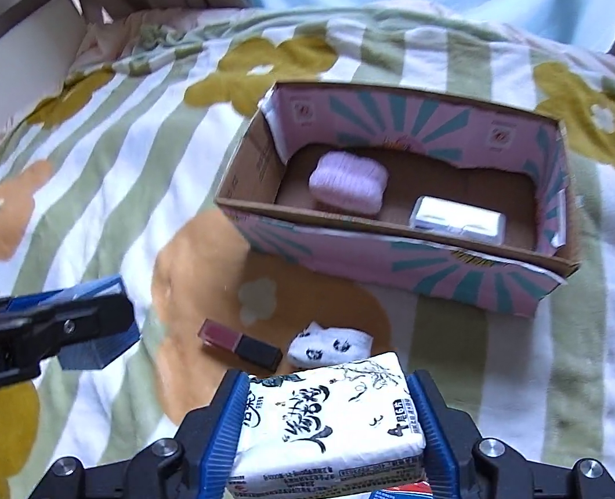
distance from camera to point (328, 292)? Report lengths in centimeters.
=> Close to 34.9cm.
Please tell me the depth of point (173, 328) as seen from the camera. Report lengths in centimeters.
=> It's 34.6cm away.
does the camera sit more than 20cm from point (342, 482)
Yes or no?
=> no
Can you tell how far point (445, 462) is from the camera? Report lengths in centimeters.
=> I'd estimate 6.9cm.
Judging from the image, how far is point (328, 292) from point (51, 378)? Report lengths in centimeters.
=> The distance is about 35.0cm.
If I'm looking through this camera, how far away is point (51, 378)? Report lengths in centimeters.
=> The depth is 33.0cm.
